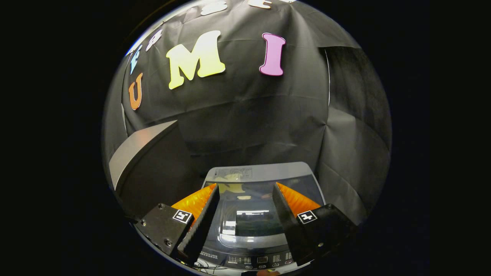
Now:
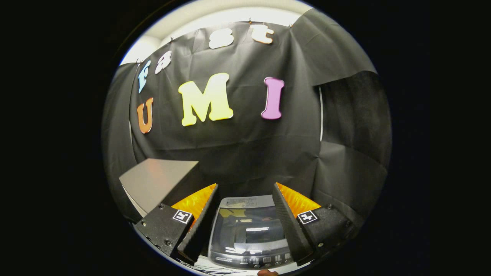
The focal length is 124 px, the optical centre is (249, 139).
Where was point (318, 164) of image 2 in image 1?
[325, 132]
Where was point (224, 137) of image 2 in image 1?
[215, 96]
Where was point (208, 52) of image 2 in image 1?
[199, 19]
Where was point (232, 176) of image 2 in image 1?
[226, 143]
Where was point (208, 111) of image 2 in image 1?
[197, 68]
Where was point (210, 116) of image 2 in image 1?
[198, 73]
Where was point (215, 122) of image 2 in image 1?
[205, 79]
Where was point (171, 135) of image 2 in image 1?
[159, 104]
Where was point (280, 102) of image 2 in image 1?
[282, 59]
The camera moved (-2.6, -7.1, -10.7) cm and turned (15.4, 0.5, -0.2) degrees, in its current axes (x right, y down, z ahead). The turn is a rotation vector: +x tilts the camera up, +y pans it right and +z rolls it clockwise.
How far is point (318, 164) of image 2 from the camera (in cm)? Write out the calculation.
In image 1: (325, 132)
Lens distortion: too large to triangulate
Estimated depth: about 71.6 cm
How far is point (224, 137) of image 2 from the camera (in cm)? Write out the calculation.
In image 1: (215, 96)
Lens distortion: too large to triangulate
Estimated depth: about 71.4 cm
